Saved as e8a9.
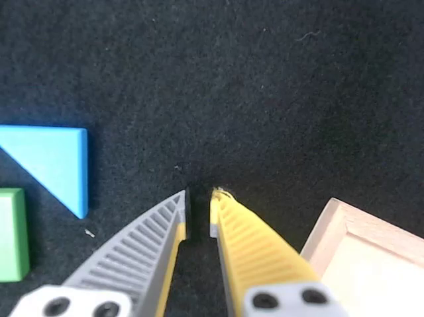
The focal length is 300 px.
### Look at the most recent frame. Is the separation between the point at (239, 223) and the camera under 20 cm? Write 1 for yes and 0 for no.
1

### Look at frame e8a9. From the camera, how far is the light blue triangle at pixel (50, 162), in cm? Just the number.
11.0

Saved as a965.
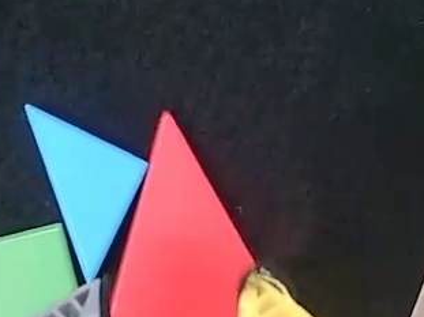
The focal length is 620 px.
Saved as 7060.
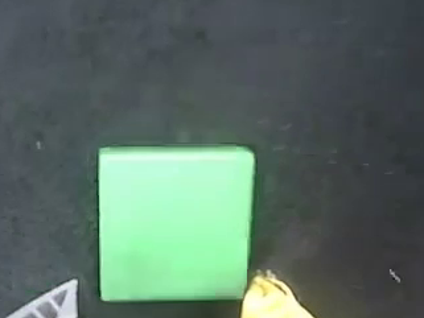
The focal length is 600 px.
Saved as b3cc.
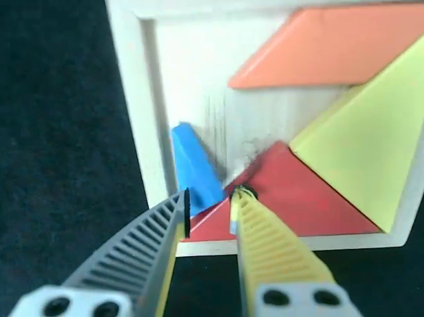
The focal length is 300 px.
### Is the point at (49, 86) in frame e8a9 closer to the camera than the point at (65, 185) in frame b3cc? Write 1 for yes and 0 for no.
1

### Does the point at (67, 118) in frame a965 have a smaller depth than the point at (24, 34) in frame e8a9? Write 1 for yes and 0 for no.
0

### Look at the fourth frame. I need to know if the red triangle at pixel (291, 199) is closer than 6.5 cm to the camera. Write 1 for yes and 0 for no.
0

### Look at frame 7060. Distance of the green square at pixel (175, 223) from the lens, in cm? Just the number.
13.3

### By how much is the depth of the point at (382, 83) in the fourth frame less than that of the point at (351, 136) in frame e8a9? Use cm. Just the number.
2.3

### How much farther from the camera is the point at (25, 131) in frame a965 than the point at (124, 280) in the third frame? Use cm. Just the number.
2.4

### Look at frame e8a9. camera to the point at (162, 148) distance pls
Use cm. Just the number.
12.2

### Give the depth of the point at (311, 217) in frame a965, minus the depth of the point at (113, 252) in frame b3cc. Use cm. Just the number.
8.2

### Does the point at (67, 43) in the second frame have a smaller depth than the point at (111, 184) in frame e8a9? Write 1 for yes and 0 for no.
0

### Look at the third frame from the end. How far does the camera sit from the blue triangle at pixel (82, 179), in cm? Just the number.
15.1

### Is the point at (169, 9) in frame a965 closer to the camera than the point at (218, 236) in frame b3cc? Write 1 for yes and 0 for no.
0

